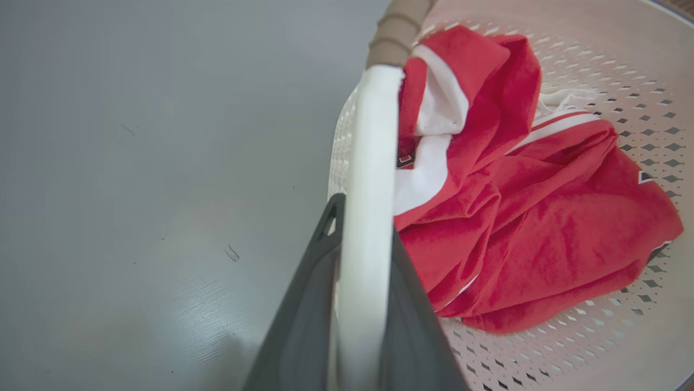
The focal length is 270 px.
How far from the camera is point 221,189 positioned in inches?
10.04

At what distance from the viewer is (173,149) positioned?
0.26 m

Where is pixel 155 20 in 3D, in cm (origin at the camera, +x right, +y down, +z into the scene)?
(-21.6, -18.7, 28.9)

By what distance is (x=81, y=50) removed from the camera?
0.27m

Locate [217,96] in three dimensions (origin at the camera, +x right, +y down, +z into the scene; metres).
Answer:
(-0.131, -0.091, 0.267)

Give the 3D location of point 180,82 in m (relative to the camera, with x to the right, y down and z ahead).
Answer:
(-0.175, -0.110, 0.275)

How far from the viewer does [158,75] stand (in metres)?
0.28

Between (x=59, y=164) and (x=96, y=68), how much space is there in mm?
111

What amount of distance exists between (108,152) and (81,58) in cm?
11.2

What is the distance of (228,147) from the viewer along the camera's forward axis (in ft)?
0.85

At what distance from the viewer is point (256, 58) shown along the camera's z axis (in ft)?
0.88

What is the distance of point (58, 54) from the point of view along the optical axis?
0.871 ft

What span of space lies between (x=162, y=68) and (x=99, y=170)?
126 millimetres

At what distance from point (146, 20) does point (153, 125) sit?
0.415 feet

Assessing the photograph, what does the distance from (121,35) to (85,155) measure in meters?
0.14

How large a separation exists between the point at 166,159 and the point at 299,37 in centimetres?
18.3

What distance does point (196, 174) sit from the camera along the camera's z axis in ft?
0.84

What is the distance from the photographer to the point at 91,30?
10.77 inches
